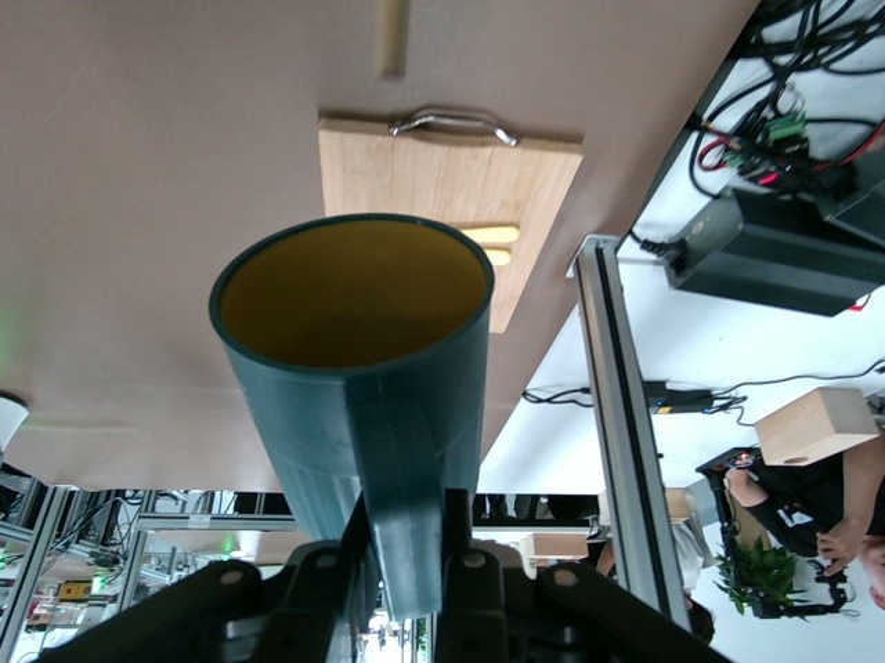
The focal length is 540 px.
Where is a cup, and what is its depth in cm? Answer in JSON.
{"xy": [362, 402], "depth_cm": 13.6}
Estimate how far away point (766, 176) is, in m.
0.50
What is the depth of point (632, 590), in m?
0.44
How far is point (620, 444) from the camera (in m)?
0.49
